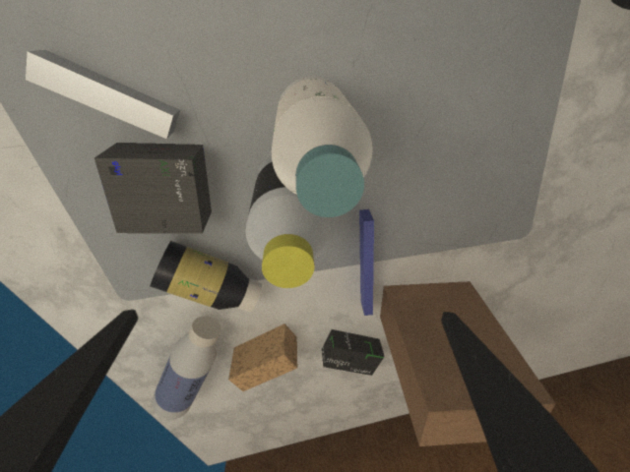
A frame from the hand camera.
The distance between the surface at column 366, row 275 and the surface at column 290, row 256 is 0.16m.
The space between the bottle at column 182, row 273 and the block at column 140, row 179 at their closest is 0.02m.
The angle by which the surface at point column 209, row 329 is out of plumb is 0 deg.
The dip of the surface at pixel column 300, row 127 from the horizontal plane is 63 deg.
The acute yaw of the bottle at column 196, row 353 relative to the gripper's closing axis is 63 deg.
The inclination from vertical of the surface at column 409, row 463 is 0 deg.
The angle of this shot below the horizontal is 58 deg.
